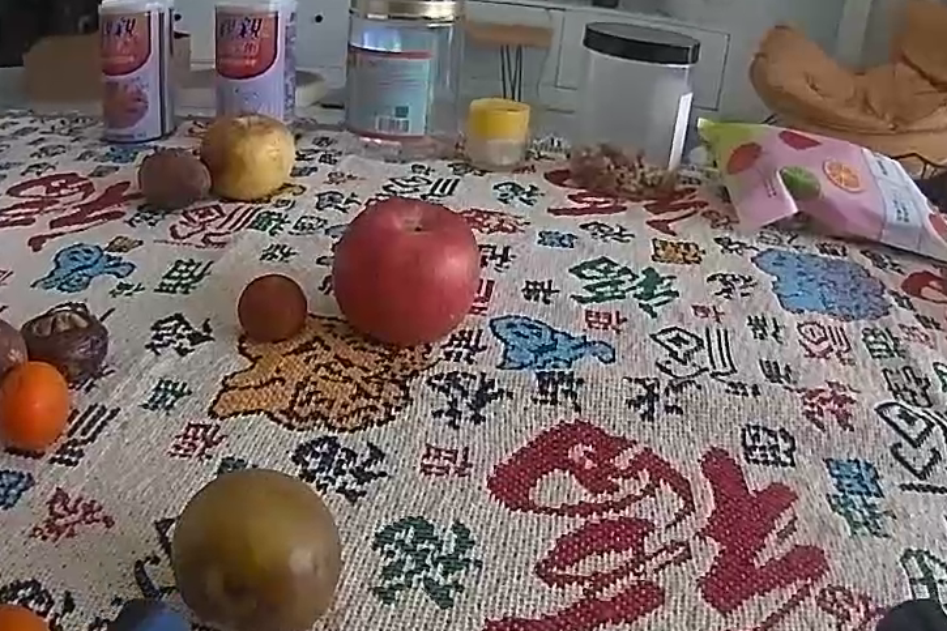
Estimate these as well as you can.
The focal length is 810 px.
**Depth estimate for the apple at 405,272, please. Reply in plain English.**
In camera coordinates, the apple at 405,272 has a depth of 12.8 inches.

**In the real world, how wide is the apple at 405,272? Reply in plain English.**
Edge to edge, the apple at 405,272 spans 2.5 inches.

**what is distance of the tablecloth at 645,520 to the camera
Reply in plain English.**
From the viewpoint of this photo, the tablecloth at 645,520 is 10.7 inches away.

